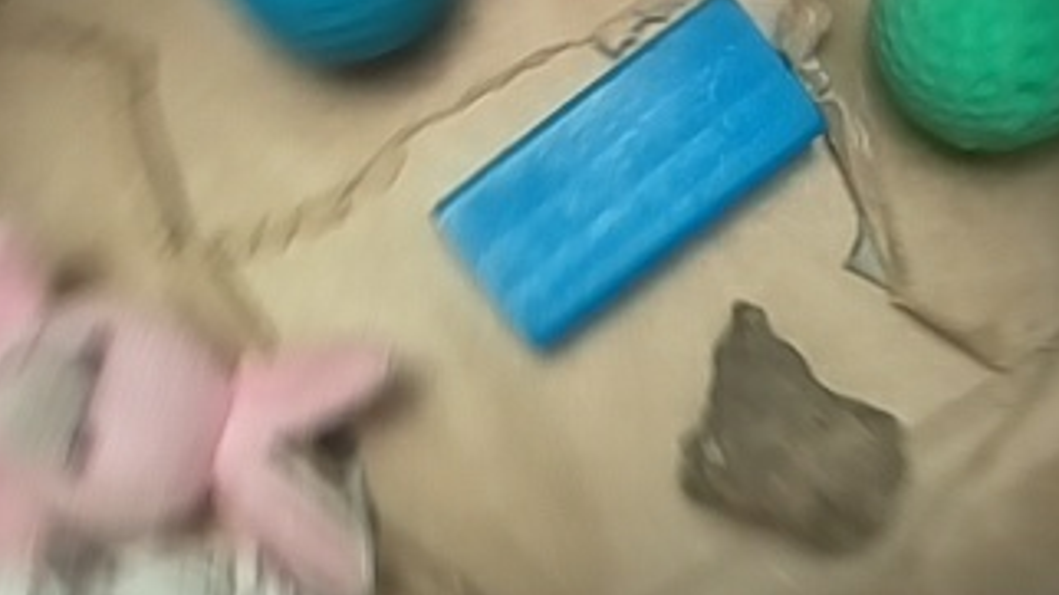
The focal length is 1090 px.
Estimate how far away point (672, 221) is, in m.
0.179
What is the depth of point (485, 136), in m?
0.194
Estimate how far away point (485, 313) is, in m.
0.191
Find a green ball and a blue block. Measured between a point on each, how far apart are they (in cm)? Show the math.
Green ball: at (1008, 1), depth: about 15.8 cm
Blue block: at (570, 218), depth: about 17.9 cm
Difference across the image: about 7.1 cm
Depth difference = 17.9 - 15.8 = 2.1 cm
Distance = sqrt(difference across the image^2 + depth difference^2) = sqrt(7.1^2 + 2.1^2) = 7.4 cm
